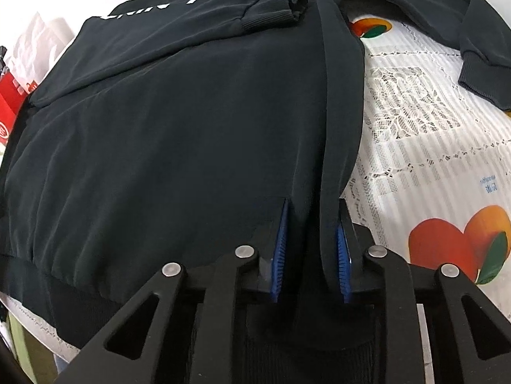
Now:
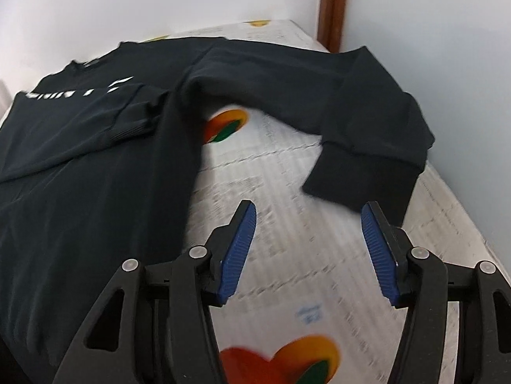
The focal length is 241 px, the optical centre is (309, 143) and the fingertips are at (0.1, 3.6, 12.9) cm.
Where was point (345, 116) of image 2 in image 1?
[477, 35]
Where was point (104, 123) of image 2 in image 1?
[229, 16]
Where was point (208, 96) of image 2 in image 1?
[355, 0]
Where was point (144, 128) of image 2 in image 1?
[292, 16]
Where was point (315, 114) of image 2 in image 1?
[450, 31]
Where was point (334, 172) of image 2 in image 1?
[480, 73]
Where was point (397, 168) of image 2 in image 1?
out of view
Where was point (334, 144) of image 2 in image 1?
[475, 53]
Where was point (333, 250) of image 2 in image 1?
[494, 131]
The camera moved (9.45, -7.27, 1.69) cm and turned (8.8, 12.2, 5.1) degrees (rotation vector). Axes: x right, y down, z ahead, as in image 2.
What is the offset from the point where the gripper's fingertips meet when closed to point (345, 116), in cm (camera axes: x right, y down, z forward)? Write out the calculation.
In image 1: (477, 35)
Lens distortion: too large to triangulate
Estimated depth ≈ 23.5 cm
Right of the camera = (x − centre x) × depth ÷ focal length = (345 − 309) × 23.5 ÷ 241 = 3.5 cm
Down from the camera = (y − centre y) × depth ÷ focal length = (116 − 143) × 23.5 ÷ 241 = -2.6 cm
From the fingertips = (right, down, depth) − fingertips = (3.5, -2.6, 23.5) − (0.1, 3.6, 12.9) = (3.4, -6.2, 10.6) cm
Between the fingers? no
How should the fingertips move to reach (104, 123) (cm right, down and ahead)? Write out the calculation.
In image 1: (229, 16)
Lens distortion: too large to triangulate
Estimated depth ≈ 21.2 cm
Right of the camera ≈ -24.7 cm
Down from the camera ≈ -2.4 cm
From the fingertips = (right, down, depth) − fingertips = (-24.7, -2.4, 21.2) − (0.1, 3.6, 12.9) = (-24.8, -6.0, 8.3) cm
Between the fingers? no
